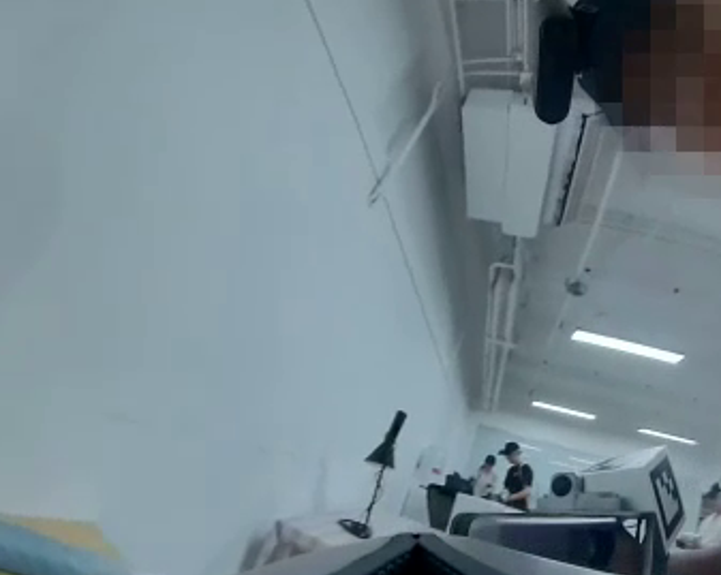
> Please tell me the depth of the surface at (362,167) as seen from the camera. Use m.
1.368 m
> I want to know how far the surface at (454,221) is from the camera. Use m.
2.600 m
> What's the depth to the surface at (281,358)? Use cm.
107.5 cm
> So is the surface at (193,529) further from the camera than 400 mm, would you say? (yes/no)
yes
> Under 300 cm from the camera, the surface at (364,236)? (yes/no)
yes
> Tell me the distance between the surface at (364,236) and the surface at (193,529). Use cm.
127.0 cm
